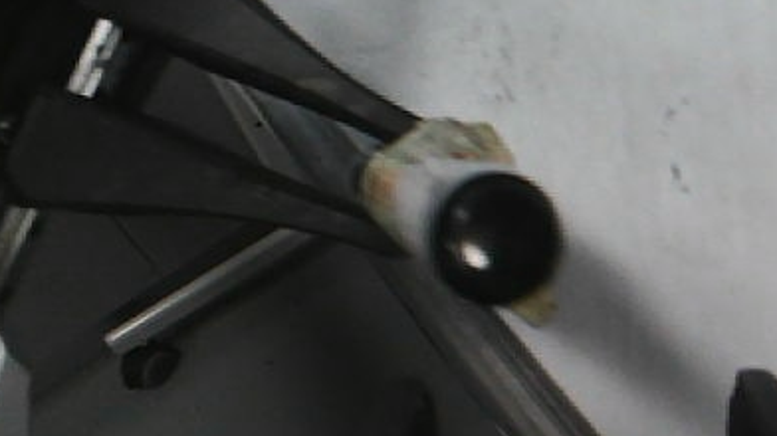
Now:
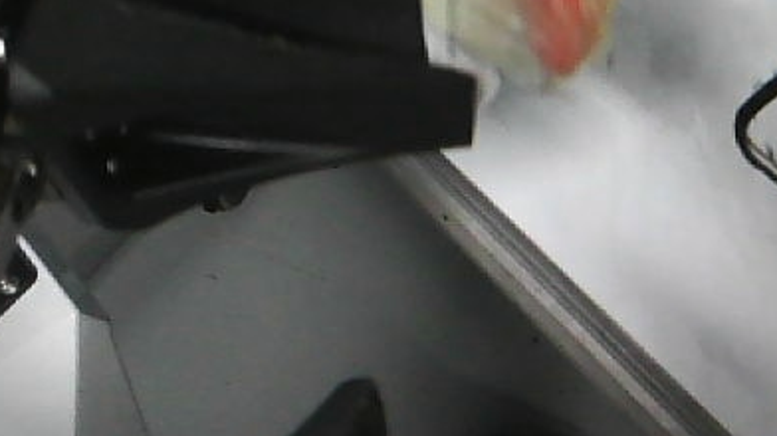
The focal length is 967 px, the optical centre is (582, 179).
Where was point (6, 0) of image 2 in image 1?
moved
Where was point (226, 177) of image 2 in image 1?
moved
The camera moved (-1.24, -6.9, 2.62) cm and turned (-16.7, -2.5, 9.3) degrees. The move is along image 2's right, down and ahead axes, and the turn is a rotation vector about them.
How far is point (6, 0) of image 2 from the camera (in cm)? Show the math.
Match in image 1: it moved, so can't triangulate
Estimated depth ≈ 14.8 cm
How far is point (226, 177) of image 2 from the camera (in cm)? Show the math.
Match in image 1: it moved, so can't triangulate
Estimated depth ≈ 17.3 cm
